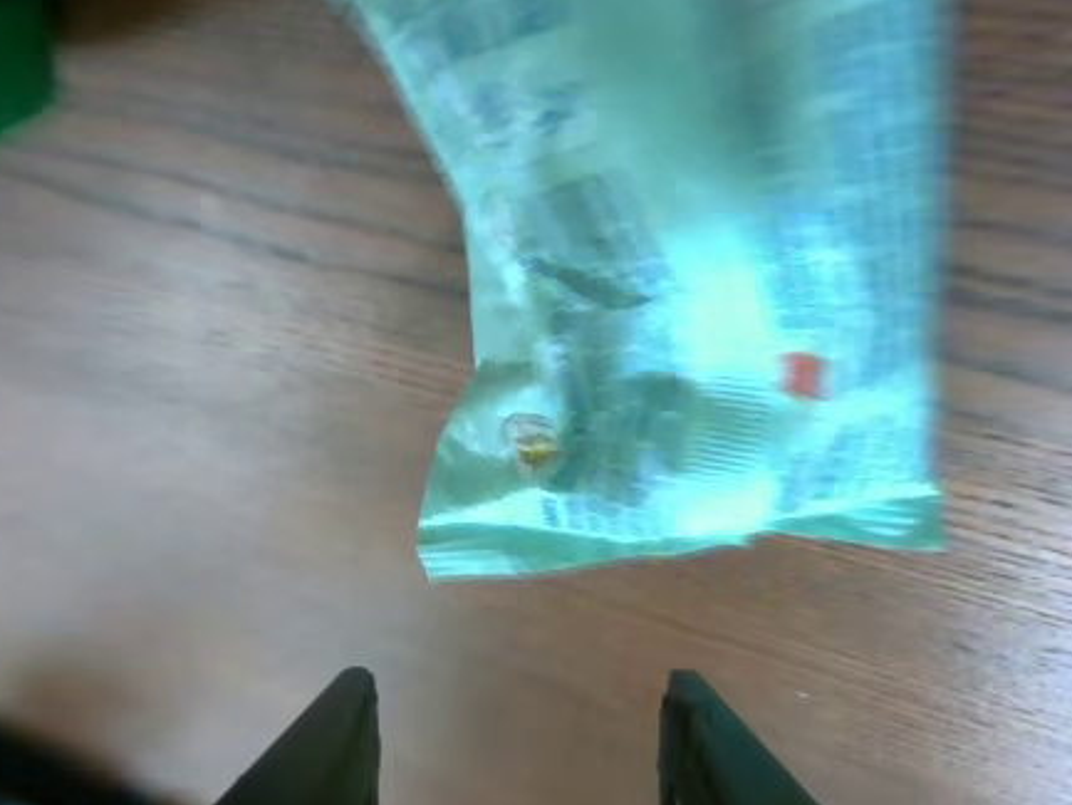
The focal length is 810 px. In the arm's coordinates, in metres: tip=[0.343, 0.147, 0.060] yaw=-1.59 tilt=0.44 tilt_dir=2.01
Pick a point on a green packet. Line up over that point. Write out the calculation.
Green packet: pixel (768, 323)
Spot straight below the gripper: (601, 523)
Offset right in the picture ≈ 0.016 m
Offset up in the picture ≈ 0.028 m
Picture right, in the arm's axes = (cos(yaw), sin(yaw)) = (cos(-1.59), sin(-1.59)) = (-0.019, -1.000)
Picture up, in the arm's axes = (-sin(yaw), cos(yaw)) = (1.000, -0.019)
Move = offset right · picture right + offset up · picture up = 0.016 · (-0.019, -1.000) + 0.028 · (1.000, -0.019) = (0.028, -0.017) m
Target = tip + move = (0.343, 0.147) + (0.028, -0.017) = (0.371, 0.130) m
Distance to move = √(0.028² + (-0.017)²) = 0.033 m
Lined up before moving (within 0.02 m)? 0.033 ≥ 0.02, so no
